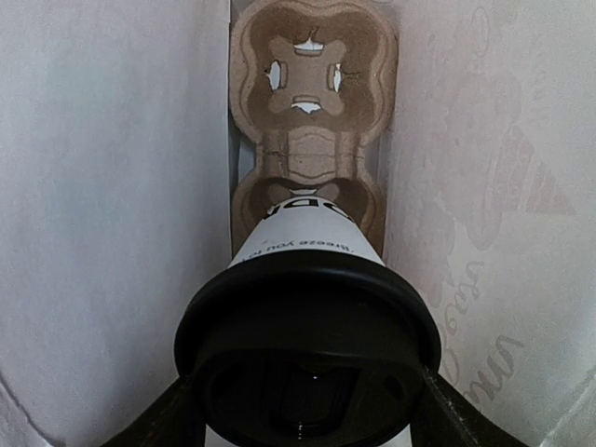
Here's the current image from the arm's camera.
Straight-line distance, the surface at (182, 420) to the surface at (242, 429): 20 millimeters.
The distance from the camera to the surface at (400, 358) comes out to 72 millimeters.
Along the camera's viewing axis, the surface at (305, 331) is 74 millimeters out.
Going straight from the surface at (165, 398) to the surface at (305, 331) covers 44 millimeters.
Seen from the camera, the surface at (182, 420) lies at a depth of 72 millimeters.
